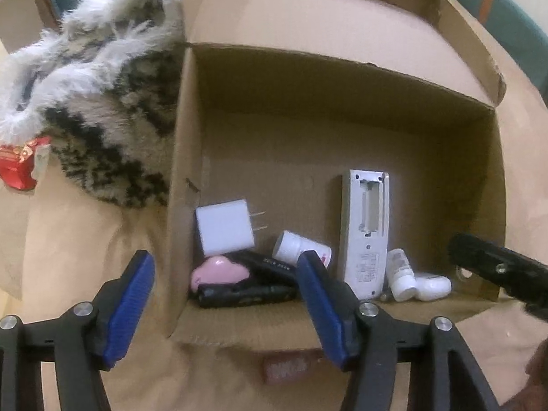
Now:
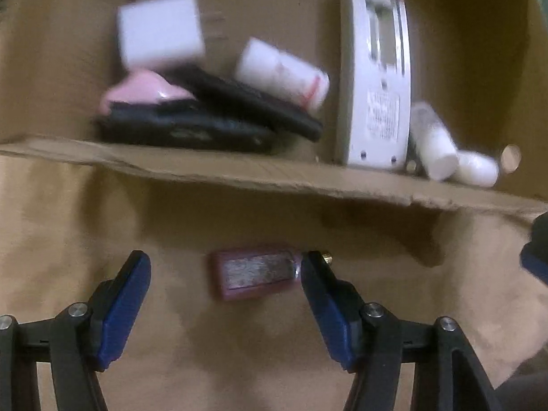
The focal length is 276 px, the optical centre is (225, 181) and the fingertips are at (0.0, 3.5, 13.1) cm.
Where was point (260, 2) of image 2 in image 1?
[287, 191]
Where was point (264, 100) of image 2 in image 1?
[292, 271]
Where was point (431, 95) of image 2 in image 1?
[407, 235]
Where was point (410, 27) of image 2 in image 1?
[394, 185]
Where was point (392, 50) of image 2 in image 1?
[376, 217]
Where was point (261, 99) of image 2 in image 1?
[290, 271]
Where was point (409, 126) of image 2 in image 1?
[385, 268]
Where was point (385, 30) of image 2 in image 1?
[373, 200]
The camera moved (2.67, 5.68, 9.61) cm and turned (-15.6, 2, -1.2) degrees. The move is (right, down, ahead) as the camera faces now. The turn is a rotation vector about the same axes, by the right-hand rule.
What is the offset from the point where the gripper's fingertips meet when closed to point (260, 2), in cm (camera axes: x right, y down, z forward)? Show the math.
Same point in image 1: (287, 191)
Lens distortion: too large to triangulate
Depth ~ 14.8 cm
Right of the camera ~ 2.2 cm
Down from the camera ~ -11.4 cm
Offset = (right, down, depth) - fingertips = (2.2, -11.4, 14.8) - (0.0, 3.5, 13.1) = (2.2, -14.9, 1.7) cm
Would the fingertips close on that exact spot? no
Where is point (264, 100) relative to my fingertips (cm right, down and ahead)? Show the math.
Same point in image 1: (292, 271)
Lens distortion: too large to triangulate
Depth ~ 13.6 cm
Right of the camera = (x - centre x) * depth / focal length = (264 - 225) * 13.6 / 276 = 1.9 cm
Down from the camera = (y - centre y) * depth / focal length = (100 - 181) * 13.6 / 276 = -4.0 cm
Offset = (right, down, depth) - fingertips = (1.9, -4.0, 13.6) - (0.0, 3.5, 13.1) = (1.9, -7.5, 0.5) cm
Would the fingertips close on that exact spot? no
